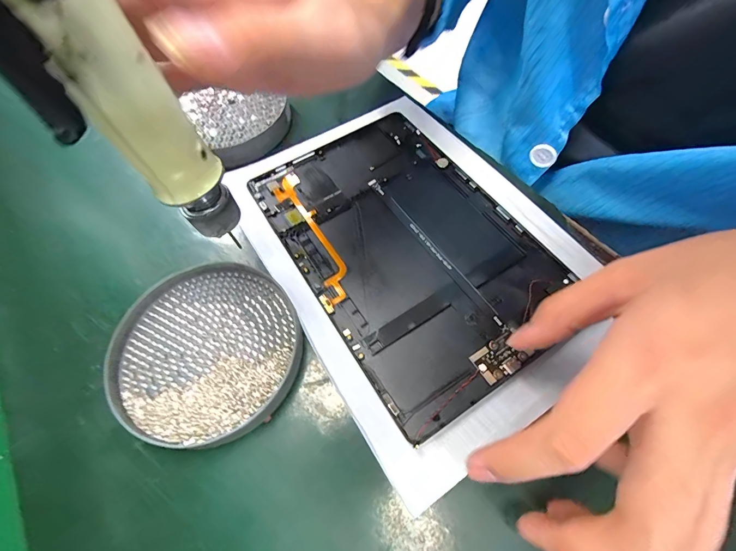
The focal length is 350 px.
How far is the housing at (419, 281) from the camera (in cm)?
26.5
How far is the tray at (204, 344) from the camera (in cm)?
22.5
